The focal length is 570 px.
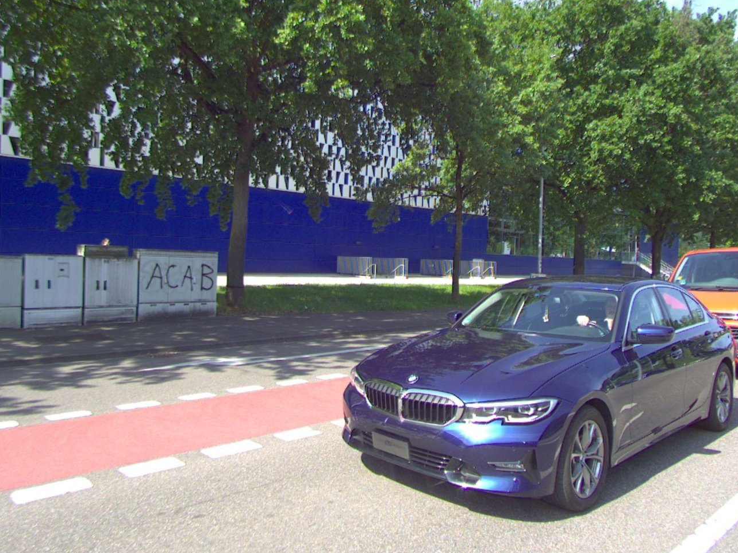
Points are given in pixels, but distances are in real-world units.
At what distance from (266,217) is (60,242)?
36.9 feet

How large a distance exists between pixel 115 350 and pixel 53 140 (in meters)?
6.85

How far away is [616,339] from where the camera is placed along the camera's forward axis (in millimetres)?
4381

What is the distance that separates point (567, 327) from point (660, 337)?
0.67m

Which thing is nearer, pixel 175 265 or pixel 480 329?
pixel 480 329

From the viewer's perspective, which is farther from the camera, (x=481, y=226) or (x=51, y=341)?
(x=481, y=226)

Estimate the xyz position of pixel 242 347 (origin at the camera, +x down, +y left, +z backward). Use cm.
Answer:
(131, 245, -1087)

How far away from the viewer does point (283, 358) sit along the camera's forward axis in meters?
9.39

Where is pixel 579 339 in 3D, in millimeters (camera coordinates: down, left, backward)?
(443, -1537, -4312)

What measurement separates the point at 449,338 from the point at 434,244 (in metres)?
38.8

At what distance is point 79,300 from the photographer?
11.9 m

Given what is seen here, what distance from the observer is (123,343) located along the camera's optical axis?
10.2 meters

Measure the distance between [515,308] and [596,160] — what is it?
22110 mm

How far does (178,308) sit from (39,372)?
18.8 ft

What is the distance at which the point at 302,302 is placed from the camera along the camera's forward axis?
17782mm

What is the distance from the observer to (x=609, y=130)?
80.1ft

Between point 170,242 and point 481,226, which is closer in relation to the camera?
point 170,242

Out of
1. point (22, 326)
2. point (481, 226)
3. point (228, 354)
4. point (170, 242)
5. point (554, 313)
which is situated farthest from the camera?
point (481, 226)

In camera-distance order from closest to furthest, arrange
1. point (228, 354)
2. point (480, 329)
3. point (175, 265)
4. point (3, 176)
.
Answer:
1. point (480, 329)
2. point (228, 354)
3. point (175, 265)
4. point (3, 176)

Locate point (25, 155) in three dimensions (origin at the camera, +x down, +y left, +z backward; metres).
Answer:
(-3.27, 9.64, -15.35)

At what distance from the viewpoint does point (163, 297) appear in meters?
13.2

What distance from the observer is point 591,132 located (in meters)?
25.5

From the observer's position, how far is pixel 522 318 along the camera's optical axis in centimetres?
603
